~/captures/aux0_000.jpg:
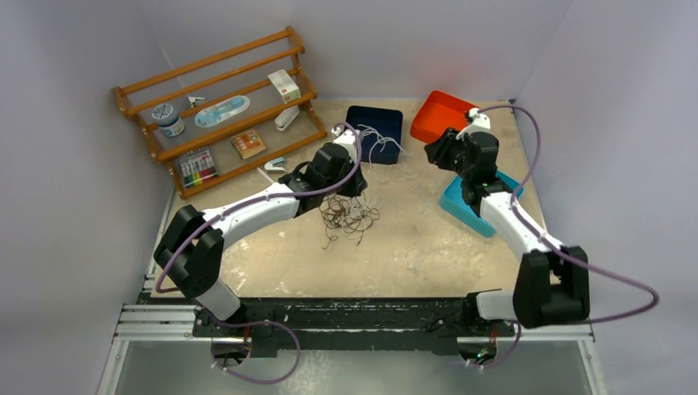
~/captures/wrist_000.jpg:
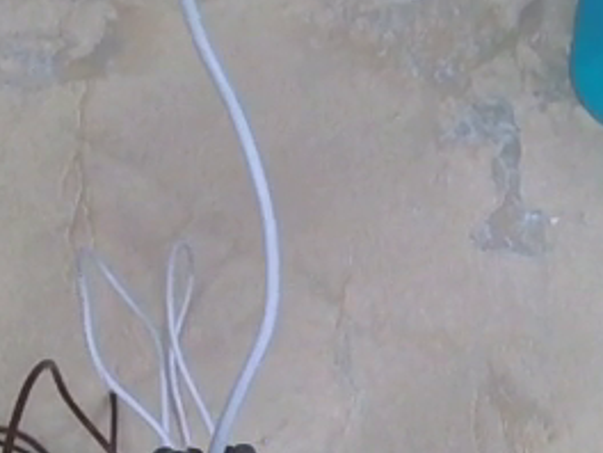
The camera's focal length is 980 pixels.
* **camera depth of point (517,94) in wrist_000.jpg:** 0.359 m
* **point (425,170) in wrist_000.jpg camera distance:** 0.337 m
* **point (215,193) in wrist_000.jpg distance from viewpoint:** 0.303 m
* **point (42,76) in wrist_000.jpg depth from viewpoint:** 0.284 m
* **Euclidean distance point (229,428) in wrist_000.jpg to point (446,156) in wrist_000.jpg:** 0.121 m
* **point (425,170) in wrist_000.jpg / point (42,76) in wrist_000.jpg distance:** 0.131 m
